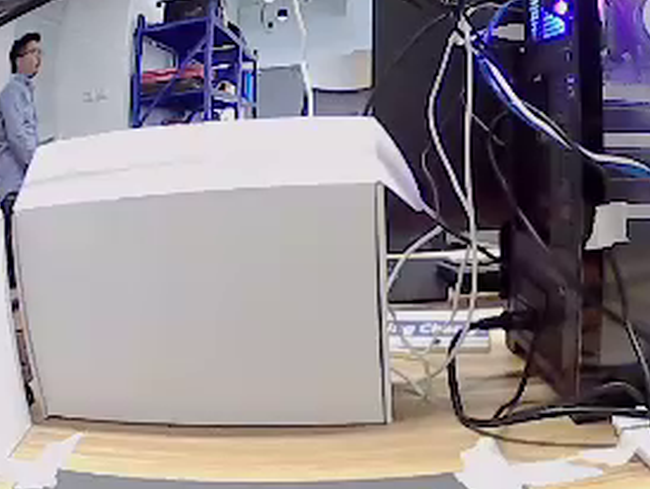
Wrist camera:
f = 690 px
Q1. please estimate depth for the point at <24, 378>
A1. 567 mm

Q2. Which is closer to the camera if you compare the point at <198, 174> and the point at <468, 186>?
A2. The point at <198, 174>

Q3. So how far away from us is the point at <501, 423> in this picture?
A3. 504 mm

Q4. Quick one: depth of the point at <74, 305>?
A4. 519 mm

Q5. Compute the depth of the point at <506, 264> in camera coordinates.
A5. 654 mm

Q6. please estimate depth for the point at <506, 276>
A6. 659 mm

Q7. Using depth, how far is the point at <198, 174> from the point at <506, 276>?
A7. 332 mm

